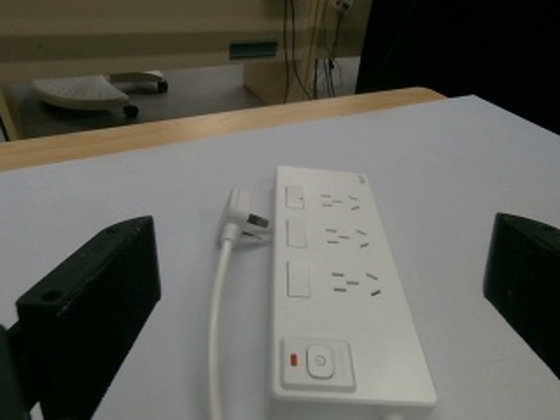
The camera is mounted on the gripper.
(1) which is deeper the spot at (170,160) or the spot at (501,371)
Solution: the spot at (170,160)
(2) depth of the spot at (32,163)
[mm]
Solution: 382 millimeters
(3) how far apart the spot at (501,371) and the spot at (32,163)
[mm]
Solution: 441 millimeters
